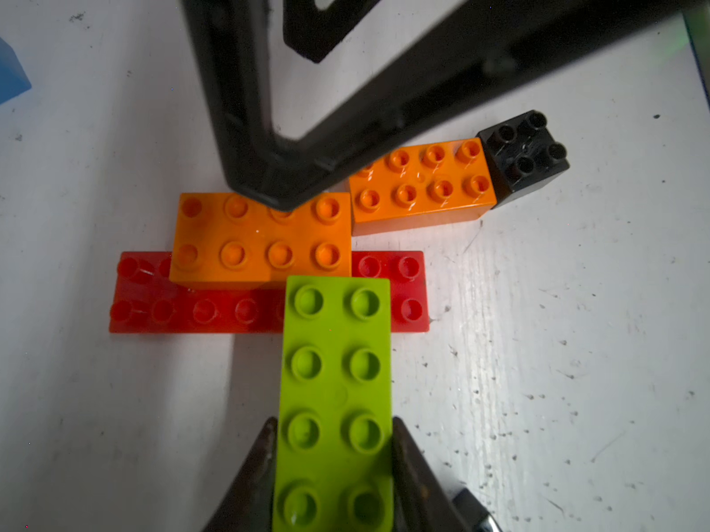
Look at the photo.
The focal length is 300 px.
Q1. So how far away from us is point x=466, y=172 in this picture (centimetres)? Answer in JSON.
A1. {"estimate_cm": 13.8}

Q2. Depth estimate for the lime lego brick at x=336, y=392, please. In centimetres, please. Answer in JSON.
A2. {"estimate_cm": 8.3}

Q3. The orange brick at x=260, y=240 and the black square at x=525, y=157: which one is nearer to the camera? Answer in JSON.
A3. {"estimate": "orange brick"}

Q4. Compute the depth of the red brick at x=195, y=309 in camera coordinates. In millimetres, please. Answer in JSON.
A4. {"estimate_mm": 114}

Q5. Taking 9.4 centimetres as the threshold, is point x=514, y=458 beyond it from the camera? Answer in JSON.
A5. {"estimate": true}

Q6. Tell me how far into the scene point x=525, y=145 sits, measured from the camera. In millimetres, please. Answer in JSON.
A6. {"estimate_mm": 143}

